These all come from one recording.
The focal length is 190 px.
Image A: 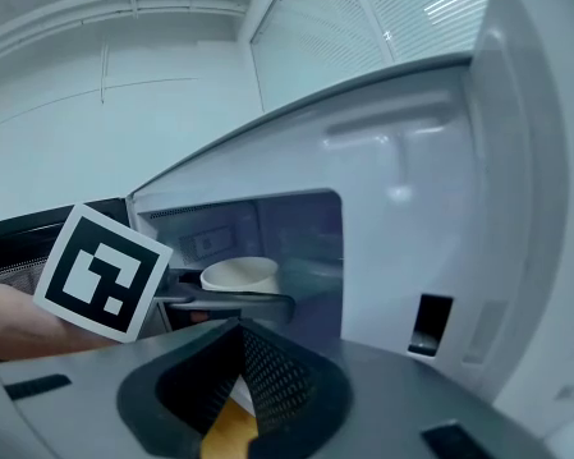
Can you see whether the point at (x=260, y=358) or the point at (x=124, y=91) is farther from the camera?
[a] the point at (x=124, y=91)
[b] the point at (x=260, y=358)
a
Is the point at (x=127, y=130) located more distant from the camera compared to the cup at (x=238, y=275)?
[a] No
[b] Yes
b
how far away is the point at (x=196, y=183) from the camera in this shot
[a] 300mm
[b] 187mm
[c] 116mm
c
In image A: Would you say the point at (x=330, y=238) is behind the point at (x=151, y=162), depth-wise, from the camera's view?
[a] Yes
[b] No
b
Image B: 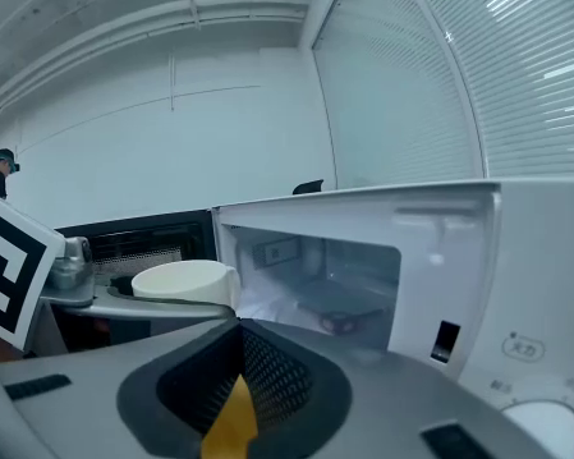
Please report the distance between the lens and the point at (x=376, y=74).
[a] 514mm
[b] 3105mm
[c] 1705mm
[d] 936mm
d
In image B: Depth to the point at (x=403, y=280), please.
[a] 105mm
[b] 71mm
a
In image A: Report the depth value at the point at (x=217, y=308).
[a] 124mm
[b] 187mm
a
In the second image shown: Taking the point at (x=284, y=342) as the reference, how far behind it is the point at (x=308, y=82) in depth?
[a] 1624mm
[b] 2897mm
a
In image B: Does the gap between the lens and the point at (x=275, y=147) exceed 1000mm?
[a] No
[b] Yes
b
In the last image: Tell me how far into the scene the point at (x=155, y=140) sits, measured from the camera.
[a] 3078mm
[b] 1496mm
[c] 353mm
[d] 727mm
b
